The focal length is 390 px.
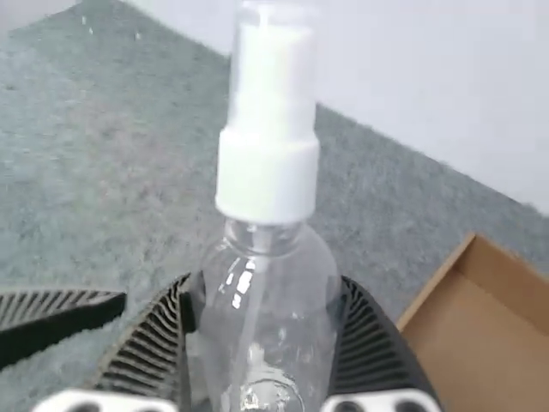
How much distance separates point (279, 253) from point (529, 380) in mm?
318

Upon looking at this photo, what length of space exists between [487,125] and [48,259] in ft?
1.462

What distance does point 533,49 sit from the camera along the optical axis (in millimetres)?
345

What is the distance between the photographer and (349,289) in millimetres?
114

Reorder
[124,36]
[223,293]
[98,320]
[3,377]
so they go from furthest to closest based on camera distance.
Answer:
[124,36] > [3,377] > [98,320] > [223,293]

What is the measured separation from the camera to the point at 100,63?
53.2 cm

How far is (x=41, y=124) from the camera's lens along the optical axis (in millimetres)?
445

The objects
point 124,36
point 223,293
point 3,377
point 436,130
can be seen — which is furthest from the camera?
point 124,36

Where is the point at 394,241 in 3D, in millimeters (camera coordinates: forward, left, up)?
(384, -111, -34)

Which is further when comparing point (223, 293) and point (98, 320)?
point (98, 320)

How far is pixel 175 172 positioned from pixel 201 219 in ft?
0.230

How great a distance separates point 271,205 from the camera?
9.0 centimetres

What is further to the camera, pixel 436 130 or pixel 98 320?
pixel 436 130

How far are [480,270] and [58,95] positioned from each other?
0.512 metres

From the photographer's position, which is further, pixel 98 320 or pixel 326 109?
pixel 326 109

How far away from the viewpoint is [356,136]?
0.485 m

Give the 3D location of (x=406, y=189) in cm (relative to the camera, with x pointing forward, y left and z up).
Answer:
(43.3, -13.9, 2.0)

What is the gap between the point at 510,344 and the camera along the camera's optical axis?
1.071ft

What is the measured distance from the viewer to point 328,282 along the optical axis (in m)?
0.107

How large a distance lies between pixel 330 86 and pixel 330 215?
191 mm

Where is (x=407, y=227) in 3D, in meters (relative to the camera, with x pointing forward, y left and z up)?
(0.399, -0.129, -0.021)

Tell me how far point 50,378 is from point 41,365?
13mm

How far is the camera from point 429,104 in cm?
43.4
